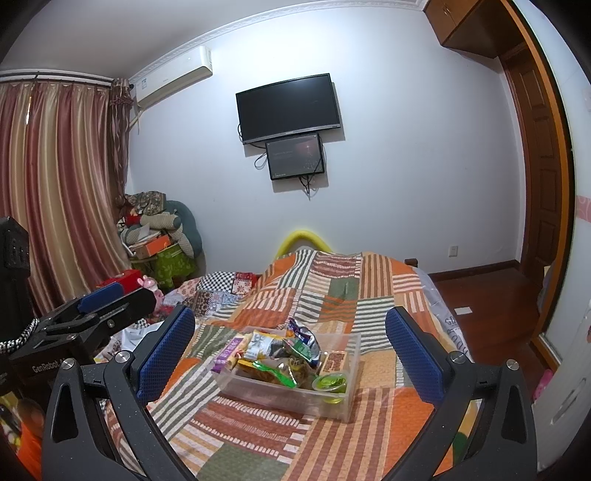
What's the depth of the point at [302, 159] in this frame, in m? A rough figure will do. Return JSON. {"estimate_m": 1.5}
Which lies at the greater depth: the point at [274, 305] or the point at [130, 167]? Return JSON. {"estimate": "point at [130, 167]"}
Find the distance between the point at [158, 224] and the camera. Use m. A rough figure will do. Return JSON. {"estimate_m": 1.7}
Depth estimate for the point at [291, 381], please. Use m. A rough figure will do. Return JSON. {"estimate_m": 0.3}
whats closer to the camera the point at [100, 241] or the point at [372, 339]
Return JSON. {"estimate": "point at [372, 339]"}
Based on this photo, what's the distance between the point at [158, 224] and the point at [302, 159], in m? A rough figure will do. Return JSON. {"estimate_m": 1.3}
